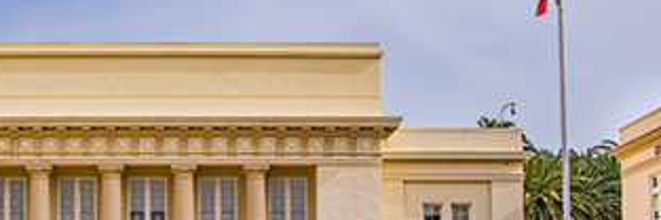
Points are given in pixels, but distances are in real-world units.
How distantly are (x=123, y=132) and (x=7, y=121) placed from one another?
3.78 metres

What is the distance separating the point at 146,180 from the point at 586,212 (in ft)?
64.4

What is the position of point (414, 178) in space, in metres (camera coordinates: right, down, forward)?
(2.82, 2.32, 49.33)

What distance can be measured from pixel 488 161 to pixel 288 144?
7.22m

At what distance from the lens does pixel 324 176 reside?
46947mm

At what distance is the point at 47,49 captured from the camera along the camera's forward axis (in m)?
47.6

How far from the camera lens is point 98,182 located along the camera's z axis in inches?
1863

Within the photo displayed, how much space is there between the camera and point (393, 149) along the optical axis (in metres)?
49.4

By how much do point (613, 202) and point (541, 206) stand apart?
170 inches

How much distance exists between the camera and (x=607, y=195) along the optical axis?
6191 cm

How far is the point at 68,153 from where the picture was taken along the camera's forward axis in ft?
151

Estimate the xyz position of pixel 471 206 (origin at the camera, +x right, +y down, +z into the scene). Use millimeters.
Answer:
(4732, 3249, 49481)

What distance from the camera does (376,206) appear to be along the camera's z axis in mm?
46945

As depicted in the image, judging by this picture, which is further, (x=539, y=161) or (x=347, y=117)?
(x=539, y=161)

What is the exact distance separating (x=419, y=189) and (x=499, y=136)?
3.33 metres

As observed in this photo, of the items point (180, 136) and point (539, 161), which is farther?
point (539, 161)

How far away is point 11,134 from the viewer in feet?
150

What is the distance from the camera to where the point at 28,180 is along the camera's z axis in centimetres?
4700

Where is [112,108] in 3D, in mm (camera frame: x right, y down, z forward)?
(-7198, -49, 47559)

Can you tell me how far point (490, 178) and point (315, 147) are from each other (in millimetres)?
6414
